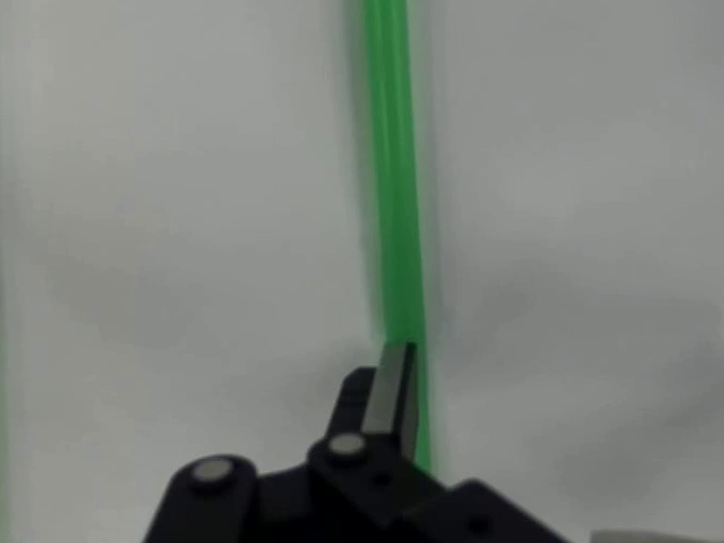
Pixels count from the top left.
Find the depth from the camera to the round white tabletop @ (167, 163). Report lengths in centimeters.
~15 cm.
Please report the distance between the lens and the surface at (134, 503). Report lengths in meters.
~0.18 m.
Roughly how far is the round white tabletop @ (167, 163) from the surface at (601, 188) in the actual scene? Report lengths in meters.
~0.08 m.
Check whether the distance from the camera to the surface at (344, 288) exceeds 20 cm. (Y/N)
N.
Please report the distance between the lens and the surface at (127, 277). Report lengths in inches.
~6 in.
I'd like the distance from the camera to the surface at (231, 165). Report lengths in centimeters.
~15 cm.
